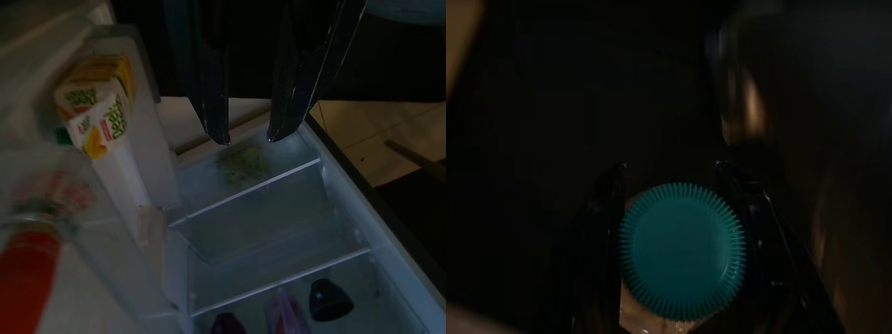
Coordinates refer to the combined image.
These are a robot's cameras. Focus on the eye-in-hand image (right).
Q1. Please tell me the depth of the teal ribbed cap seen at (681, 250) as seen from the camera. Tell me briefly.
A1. Roughly 76mm from the viewpoint.

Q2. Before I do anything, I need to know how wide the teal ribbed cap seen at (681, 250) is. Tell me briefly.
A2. Around 27mm across.

